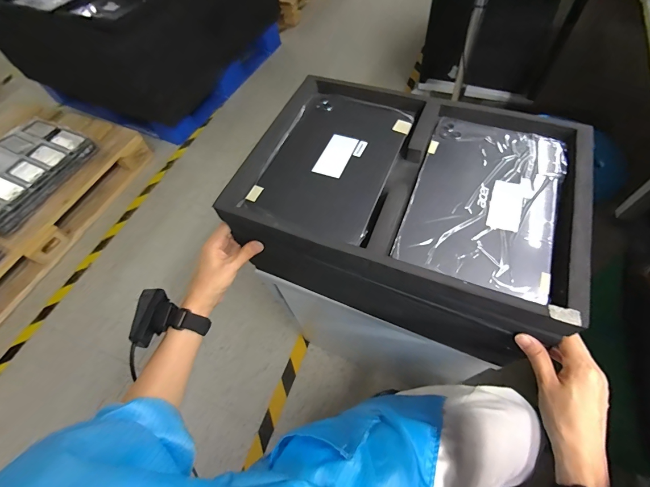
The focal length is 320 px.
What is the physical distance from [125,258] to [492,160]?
4.655 feet

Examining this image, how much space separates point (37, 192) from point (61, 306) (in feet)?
1.417

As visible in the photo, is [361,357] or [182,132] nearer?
[361,357]

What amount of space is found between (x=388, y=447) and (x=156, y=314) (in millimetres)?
353

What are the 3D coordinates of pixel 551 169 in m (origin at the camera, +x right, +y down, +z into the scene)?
(0.298, -0.098, 0.409)

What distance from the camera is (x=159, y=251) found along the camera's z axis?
1.409m

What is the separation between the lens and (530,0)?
1025 mm

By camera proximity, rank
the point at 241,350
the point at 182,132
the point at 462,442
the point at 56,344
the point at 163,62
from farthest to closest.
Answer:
1. the point at 182,132
2. the point at 163,62
3. the point at 56,344
4. the point at 241,350
5. the point at 462,442

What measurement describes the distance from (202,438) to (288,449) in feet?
2.253

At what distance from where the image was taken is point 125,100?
66.44 inches

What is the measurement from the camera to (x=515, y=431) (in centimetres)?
47.1

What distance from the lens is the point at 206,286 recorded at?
44.6 cm

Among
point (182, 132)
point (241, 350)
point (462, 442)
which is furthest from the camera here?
point (182, 132)

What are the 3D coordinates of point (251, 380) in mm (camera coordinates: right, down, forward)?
(-234, 437, 1042)

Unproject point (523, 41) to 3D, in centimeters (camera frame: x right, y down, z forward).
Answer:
(72.7, -73.8, 113.3)

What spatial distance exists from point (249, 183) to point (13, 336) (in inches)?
52.30

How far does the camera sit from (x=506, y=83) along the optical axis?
1259 millimetres

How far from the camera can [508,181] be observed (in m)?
0.406

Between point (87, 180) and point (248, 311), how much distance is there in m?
0.899

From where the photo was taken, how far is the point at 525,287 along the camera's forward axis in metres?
0.333

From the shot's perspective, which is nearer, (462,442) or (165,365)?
(165,365)

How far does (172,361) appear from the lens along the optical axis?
1.316ft
